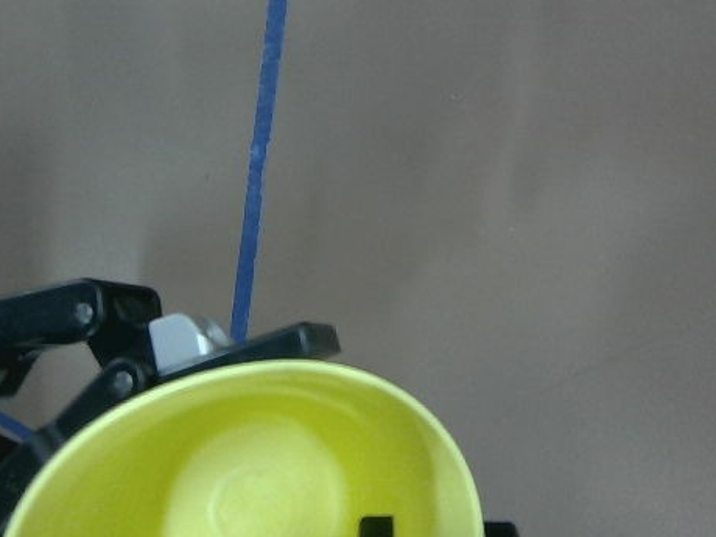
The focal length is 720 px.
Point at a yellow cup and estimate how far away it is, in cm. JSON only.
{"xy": [273, 455], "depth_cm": 18.1}
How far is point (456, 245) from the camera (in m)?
0.299
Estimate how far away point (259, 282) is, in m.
0.351
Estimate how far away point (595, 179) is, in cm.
26.7
